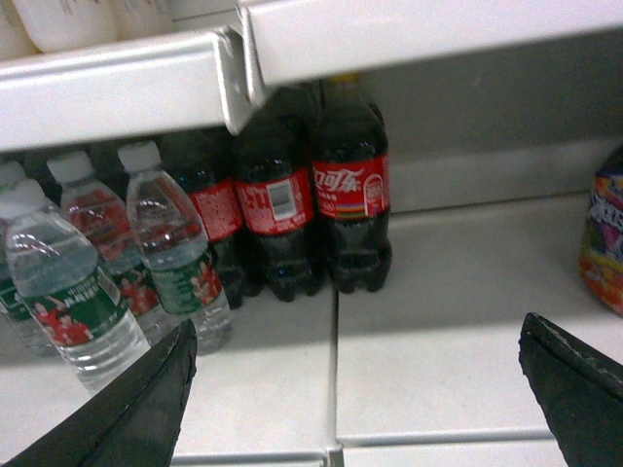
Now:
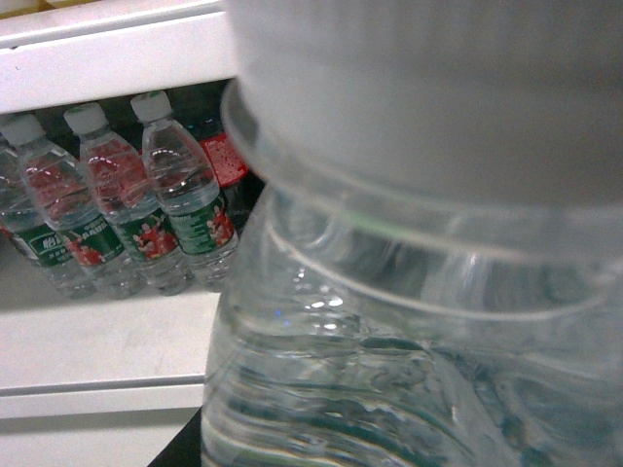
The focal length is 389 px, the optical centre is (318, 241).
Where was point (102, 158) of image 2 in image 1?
[84, 208]
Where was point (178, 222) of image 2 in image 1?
[160, 278]
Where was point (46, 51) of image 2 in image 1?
[6, 93]
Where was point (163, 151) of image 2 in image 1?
[148, 203]
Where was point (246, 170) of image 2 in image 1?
[238, 225]
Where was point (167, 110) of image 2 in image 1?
[156, 160]
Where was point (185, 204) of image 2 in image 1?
[169, 259]
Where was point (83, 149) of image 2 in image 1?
[65, 198]
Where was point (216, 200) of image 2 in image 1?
[203, 256]
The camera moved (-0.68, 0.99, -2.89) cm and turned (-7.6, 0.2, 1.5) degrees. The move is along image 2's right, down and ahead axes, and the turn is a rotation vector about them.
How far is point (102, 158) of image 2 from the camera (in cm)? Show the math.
Match in image 1: (84, 208)
Lens distortion: small
Without the rotation = (84, 208) rotated by (7.6, -0.2, -1.5) degrees = (76, 161)
Shift in x = 76 − 102 = -26 px
Pixels from centre = 76 − 318 = -242 px
Depth = (focal length × move right − pixels from centre × move ahead) / shift = (389 × (-0.68) − (-242) × (-2.89)) / (-26) = (-264.52 − 699.38) / (-26) = -963.9 / (-26) = 37.1 cm
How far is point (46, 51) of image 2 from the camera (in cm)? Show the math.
Match in image 1: (6, 93)
Lens distortion: small
Without the rotation = (6, 93) rotated by (7.6, -0.2, -1.5) degrees = (-20, 39)
Shift in x = -20 − 46 = -66 px
Pixels from centre = -20 − 318 = -338 px
Depth = (focal length × move right − pixels from centre × move ahead) / shift = (389 × (-0.68) − (-338) × (-2.89)) / (-66) = (-264.52 − 976.82) / (-66) = -1241.34 / (-66) = 18.8 cm
